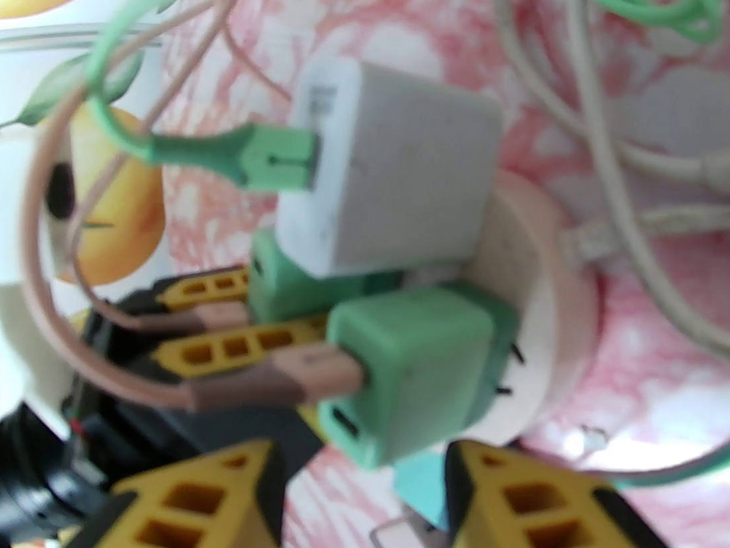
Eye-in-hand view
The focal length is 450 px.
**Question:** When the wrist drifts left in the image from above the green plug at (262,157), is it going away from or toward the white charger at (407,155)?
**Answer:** Away from

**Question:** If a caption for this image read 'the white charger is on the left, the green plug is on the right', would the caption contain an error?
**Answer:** Yes

